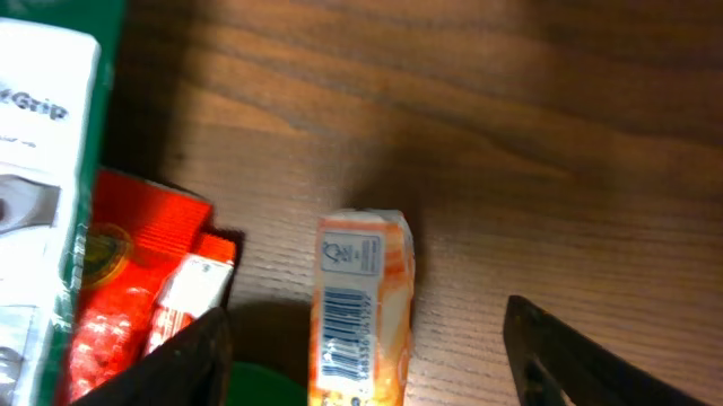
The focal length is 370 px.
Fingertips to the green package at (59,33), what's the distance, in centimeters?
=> about 13.7 centimetres
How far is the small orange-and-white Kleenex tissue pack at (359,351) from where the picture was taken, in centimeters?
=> about 9.9 centimetres
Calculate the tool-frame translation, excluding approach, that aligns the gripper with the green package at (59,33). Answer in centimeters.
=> left 10.0 centimetres, up 7.2 centimetres
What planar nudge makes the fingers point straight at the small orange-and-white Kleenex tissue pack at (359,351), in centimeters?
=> right 0.1 centimetres, down 0.7 centimetres
